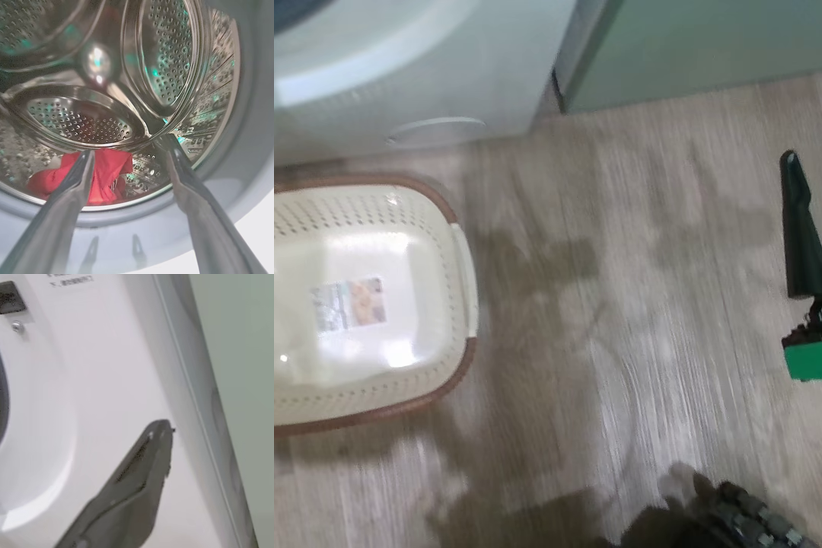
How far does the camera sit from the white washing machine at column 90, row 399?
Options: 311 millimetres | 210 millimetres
311 millimetres
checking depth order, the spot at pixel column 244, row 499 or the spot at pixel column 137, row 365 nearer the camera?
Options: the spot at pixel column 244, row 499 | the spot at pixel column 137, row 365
the spot at pixel column 137, row 365
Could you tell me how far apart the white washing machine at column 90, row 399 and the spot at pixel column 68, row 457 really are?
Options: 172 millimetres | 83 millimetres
83 millimetres
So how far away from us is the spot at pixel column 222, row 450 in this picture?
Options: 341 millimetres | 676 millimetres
341 millimetres
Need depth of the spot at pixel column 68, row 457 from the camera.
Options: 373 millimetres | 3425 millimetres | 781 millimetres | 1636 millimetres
373 millimetres
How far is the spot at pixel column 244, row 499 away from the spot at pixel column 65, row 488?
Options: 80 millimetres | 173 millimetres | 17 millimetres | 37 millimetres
173 millimetres
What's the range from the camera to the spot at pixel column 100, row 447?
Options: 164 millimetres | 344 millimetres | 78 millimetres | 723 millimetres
344 millimetres
